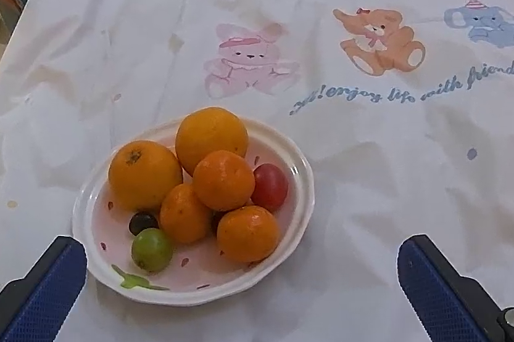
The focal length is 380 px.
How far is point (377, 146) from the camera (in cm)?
30.1
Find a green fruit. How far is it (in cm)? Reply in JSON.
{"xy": [152, 251], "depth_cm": 26.3}
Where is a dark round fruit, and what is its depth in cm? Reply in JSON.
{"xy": [141, 220], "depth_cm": 29.3}
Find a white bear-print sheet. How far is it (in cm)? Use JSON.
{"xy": [474, 87], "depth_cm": 32.9}
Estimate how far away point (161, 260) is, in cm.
26.3
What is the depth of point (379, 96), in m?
0.360
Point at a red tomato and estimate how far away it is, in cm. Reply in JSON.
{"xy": [272, 182], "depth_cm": 29.0}
